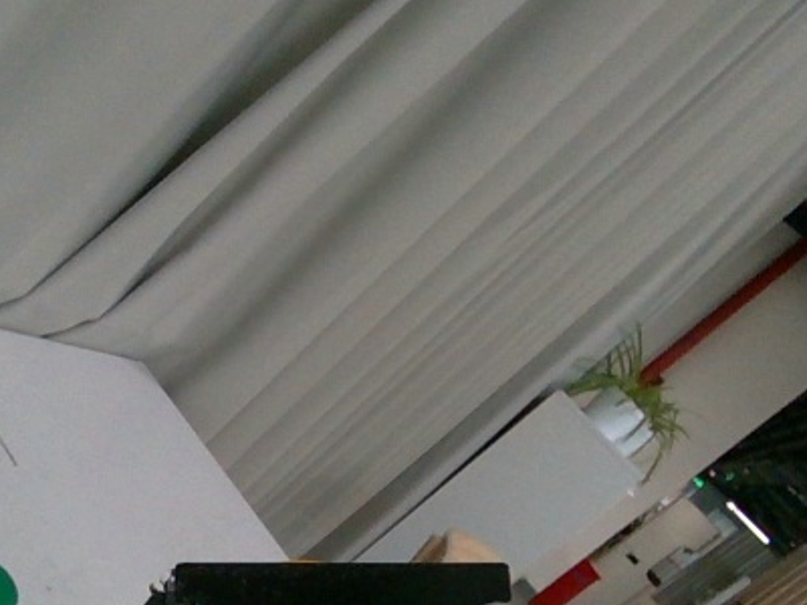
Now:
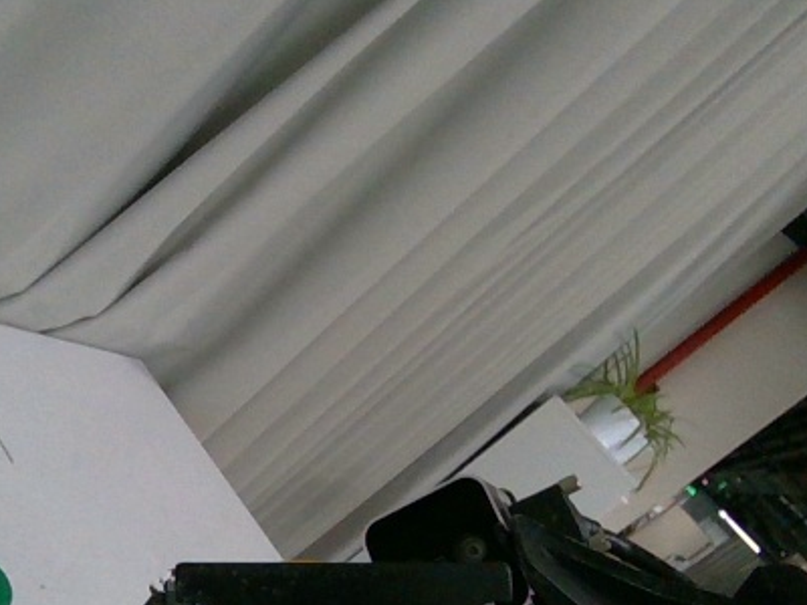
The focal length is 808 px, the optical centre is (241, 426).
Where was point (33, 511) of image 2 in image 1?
[38, 513]
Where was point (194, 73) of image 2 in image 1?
[190, 75]
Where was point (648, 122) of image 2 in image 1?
[645, 113]
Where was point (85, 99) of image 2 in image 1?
[82, 104]
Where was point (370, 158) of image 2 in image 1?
[367, 156]
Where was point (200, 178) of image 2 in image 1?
[198, 179]
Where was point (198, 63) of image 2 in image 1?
[193, 65]
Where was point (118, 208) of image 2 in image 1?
[116, 211]
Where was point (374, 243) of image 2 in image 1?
[373, 240]
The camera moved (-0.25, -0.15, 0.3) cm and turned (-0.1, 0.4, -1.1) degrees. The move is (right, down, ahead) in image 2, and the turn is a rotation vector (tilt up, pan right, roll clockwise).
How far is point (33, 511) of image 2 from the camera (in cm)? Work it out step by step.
Same point in image 1: (38, 513)
Lens distortion: small
With the camera's turn undone = (38, 513) rotated by (0.1, -0.4, 1.1) degrees = (30, 508)
Shift in x = 30 - 33 = -3 px, too small to triangulate
Depth by eye ≈ 64.0 cm
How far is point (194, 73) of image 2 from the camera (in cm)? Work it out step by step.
Same point in image 1: (190, 75)
Lens distortion: small
With the camera's turn undone = (190, 75) rotated by (0.1, -0.4, 1.1) degrees = (191, 72)
Shift in x = 191 - 194 = -3 px, too small to triangulate
Depth by eye ≈ 63.2 cm
